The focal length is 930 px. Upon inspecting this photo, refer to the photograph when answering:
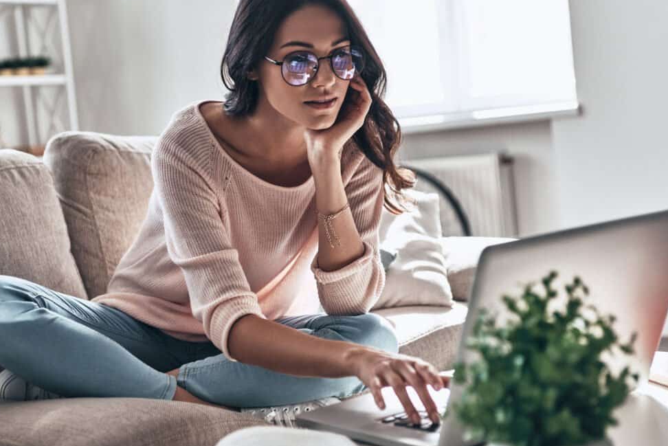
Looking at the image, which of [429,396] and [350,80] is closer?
[429,396]

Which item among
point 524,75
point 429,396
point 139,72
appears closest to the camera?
point 429,396

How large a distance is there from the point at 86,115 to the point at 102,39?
45 centimetres

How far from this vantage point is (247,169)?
175 cm

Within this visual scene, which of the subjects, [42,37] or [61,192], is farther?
[42,37]

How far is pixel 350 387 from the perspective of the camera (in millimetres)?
1571

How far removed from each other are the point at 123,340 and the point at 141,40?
11.9 ft

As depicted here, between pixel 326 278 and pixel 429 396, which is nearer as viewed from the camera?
pixel 429 396

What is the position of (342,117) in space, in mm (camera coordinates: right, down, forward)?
(16, -200, 1772)

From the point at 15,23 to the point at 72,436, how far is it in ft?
13.9

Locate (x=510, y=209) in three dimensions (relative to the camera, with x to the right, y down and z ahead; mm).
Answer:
(744, -58, 3962)

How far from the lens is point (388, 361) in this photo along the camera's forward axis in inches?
44.2

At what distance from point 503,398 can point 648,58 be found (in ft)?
10.1

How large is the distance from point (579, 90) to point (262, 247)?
2.20 meters

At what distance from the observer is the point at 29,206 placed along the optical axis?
6.17ft

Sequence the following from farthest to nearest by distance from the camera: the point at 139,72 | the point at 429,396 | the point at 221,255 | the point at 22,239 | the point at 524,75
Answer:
the point at 139,72 → the point at 524,75 → the point at 22,239 → the point at 221,255 → the point at 429,396

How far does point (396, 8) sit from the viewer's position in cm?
437

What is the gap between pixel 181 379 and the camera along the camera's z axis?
1562 mm

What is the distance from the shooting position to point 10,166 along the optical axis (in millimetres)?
1916

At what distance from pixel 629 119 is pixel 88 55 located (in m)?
3.11

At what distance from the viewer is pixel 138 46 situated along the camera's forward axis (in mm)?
5081

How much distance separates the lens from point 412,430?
41.2 inches

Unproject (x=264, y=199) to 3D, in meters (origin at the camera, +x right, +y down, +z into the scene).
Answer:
(-0.13, -0.04, 1.74)
